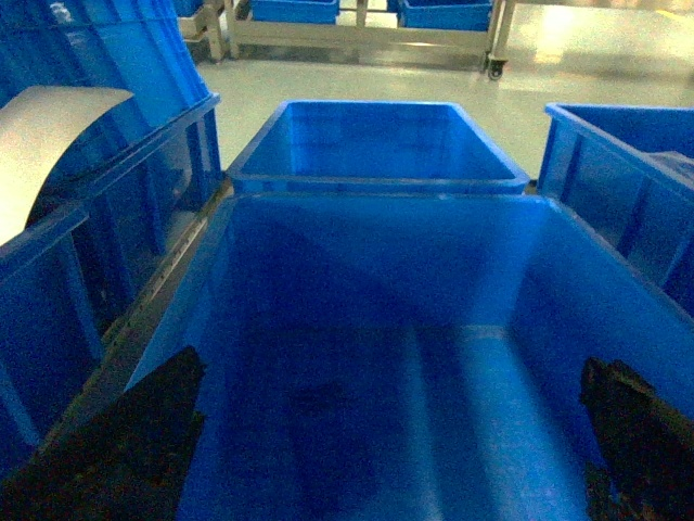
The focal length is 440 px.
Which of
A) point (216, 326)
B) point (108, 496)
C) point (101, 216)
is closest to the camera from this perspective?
point (108, 496)

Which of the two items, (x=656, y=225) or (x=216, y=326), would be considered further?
(x=656, y=225)

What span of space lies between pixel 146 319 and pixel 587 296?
0.47 metres

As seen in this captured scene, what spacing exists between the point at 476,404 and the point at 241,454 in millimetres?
216

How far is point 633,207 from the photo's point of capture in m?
0.56

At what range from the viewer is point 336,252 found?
1.464 feet

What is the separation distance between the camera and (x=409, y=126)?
81.9 centimetres

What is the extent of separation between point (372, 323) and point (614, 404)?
409mm

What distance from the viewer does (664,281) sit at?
503 mm

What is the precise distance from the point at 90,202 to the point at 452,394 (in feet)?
1.29

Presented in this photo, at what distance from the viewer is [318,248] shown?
44.3cm

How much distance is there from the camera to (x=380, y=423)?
1.291ft

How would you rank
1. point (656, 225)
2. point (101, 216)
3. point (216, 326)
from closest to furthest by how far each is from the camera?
point (216, 326) → point (101, 216) → point (656, 225)

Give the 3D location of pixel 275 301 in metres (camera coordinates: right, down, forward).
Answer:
(-0.087, 0.032, 0.471)

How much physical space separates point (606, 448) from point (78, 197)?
451 mm

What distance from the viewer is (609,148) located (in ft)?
1.97

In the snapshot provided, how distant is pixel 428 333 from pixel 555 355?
0.14m

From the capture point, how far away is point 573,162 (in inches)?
28.58

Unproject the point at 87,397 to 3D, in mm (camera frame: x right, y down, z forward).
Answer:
(-258, 121, 418)

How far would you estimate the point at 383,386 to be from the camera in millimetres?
429

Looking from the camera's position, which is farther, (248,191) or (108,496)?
(248,191)

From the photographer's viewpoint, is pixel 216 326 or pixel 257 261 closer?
pixel 216 326

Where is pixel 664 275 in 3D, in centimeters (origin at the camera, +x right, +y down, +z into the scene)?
(35.7, 0.4, 50.9)
